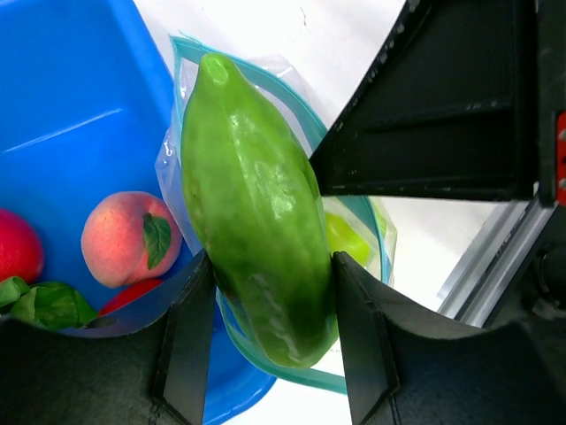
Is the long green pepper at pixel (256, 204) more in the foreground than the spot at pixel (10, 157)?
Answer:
yes
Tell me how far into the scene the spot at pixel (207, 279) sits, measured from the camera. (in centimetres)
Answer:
Its depth is about 12.1cm.
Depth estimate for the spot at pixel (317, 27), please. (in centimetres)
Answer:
It's 39.5cm away.
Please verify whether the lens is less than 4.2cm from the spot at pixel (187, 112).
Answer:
no
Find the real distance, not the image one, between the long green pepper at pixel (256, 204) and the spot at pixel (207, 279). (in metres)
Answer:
I get 0.036m.
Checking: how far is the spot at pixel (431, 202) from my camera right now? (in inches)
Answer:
It's roughly 14.2in from the lens.
